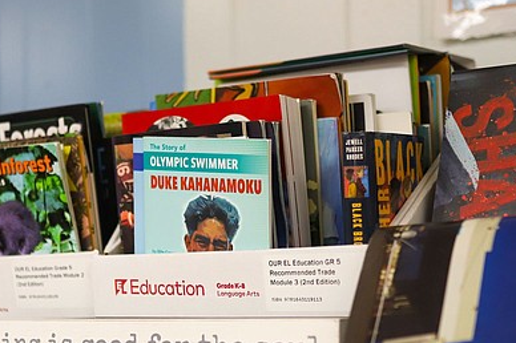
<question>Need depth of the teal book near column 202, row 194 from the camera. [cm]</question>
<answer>Its depth is about 145 centimeters.</answer>
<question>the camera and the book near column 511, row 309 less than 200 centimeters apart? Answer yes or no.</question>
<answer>yes</answer>
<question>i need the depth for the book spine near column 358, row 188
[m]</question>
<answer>1.43 meters, roughly.</answer>
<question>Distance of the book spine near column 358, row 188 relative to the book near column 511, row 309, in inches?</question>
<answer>Around 10 inches, point to point.</answer>
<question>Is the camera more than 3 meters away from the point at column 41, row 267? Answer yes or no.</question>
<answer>no</answer>
